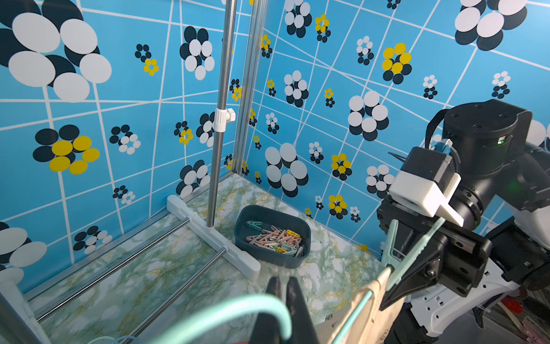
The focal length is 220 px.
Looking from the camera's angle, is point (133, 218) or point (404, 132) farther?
point (133, 218)

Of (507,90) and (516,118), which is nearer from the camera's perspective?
(516,118)

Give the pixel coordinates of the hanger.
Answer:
(213,311)

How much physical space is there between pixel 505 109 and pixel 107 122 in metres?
0.692

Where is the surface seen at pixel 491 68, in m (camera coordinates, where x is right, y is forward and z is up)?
(0.520, 0.505, 0.231)

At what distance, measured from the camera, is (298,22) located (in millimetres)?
695

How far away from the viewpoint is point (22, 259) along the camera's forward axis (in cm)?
48.9

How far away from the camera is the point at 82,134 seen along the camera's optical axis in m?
0.479

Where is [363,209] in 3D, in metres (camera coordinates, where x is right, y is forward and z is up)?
(0.339, 0.826, -0.131)

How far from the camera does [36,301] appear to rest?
0.491 meters

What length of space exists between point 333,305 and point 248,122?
703mm

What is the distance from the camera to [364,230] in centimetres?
85.8

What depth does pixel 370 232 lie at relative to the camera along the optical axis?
2.783 feet

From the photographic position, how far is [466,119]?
0.736 feet

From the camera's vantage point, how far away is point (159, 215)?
2.473 feet

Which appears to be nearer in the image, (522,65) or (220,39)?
(522,65)

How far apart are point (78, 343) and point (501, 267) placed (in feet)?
2.724

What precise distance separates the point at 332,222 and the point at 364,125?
0.408 meters
